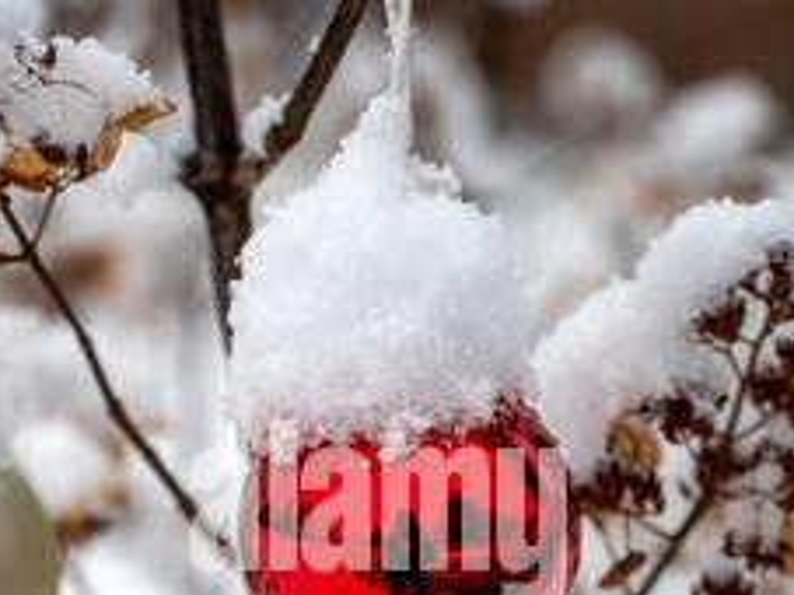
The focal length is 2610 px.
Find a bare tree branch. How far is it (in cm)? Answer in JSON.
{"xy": [106, 383], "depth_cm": 48.5}
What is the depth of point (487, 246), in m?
0.444
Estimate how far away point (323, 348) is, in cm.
43.2
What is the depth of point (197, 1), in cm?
47.6
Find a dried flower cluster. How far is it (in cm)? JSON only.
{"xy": [774, 446], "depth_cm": 48.6}
